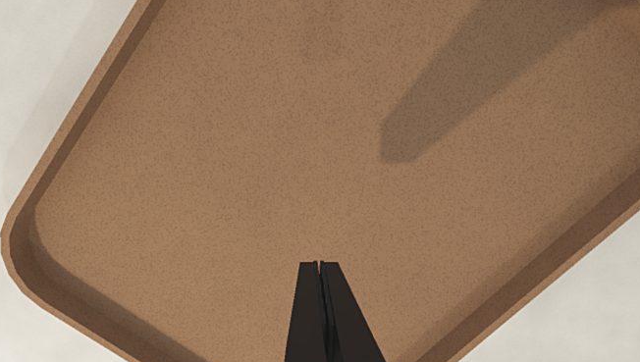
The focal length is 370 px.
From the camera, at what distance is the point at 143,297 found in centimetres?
20.0

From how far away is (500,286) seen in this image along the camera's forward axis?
0.692 feet

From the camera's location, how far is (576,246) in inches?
7.59

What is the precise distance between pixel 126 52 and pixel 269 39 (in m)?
0.063

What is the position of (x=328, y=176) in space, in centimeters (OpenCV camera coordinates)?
(0.3, -0.3, 18.6)

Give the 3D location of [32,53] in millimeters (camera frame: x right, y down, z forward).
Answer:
(-135, -60, 162)

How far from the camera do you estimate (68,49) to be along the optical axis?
0.163 meters

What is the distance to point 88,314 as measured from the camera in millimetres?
195

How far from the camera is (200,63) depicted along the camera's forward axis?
0.166m

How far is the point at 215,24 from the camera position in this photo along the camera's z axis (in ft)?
0.532

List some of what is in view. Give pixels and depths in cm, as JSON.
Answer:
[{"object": "tray", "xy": [349, 153], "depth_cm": 18.4}]

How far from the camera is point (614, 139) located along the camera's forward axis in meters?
0.190

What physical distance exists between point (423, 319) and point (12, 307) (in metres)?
0.238

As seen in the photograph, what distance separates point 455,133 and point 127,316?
202 mm

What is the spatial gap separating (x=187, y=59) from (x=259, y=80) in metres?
0.034
